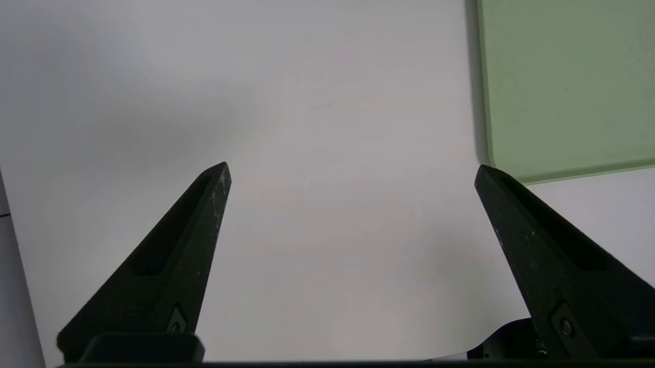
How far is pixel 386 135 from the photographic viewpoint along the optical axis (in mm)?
305

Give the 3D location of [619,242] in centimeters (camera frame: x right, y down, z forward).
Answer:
(30.8, 6.0, 34.4)

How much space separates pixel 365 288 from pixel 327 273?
0.040 meters

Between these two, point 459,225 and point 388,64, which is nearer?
point 388,64

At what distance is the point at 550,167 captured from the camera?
32.4cm

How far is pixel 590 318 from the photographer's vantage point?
0.070 meters

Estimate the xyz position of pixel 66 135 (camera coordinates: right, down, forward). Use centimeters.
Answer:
(-21.9, -4.2, 27.5)

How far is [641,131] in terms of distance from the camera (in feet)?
1.090

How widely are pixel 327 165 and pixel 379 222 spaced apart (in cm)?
7.2

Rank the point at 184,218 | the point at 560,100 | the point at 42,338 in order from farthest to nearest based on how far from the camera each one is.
the point at 560,100 → the point at 42,338 → the point at 184,218

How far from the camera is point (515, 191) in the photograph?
0.342 ft

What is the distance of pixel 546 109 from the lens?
0.319 metres

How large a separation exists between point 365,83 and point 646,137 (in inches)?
11.68

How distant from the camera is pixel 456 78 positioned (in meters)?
0.308

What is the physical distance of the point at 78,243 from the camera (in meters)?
0.283

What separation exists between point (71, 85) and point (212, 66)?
0.116 metres

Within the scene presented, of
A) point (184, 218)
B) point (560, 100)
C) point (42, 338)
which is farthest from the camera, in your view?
point (560, 100)

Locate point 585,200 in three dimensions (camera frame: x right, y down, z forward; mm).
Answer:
(265, 14, 334)

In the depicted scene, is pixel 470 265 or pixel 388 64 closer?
pixel 388 64

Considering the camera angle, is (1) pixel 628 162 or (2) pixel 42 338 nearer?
(2) pixel 42 338

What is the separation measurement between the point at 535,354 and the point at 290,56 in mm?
377

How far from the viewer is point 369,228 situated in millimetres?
311

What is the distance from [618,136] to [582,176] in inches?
2.22
